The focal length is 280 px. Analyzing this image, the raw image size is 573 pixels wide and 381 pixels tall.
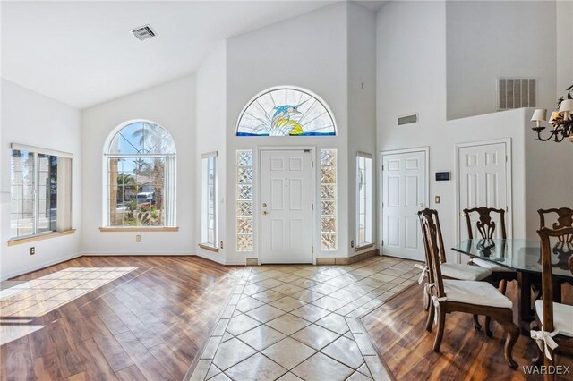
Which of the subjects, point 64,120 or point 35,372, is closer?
point 35,372

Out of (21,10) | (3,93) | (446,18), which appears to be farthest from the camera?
(446,18)

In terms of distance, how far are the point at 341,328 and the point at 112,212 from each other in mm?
4969

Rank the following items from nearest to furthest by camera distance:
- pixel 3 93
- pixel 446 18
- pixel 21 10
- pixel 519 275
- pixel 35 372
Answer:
pixel 35 372 → pixel 519 275 → pixel 21 10 → pixel 3 93 → pixel 446 18

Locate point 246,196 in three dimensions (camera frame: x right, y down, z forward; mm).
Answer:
(-667, 97, 4680)

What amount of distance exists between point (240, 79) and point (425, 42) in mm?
3302

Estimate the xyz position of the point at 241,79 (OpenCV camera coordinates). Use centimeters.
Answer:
(-75, -186, 466)

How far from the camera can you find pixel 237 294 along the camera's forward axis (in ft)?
11.0

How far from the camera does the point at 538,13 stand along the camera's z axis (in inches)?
184

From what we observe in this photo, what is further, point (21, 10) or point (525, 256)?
point (21, 10)

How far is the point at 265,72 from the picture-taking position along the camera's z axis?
4684 millimetres

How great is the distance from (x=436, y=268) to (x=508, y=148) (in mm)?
3100

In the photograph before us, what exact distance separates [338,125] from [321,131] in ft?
0.97

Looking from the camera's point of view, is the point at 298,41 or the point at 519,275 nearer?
the point at 519,275

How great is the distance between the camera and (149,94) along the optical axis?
5391 mm

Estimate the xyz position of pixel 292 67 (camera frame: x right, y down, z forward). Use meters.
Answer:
(0.10, -2.07, 4.71)

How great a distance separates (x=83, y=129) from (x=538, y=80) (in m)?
8.21

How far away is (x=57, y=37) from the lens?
3447mm

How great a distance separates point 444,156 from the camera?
470 cm

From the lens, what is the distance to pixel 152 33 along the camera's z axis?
3.87 metres

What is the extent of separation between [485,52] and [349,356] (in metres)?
5.43

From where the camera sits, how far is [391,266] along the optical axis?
455cm

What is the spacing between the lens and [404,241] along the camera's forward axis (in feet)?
16.7
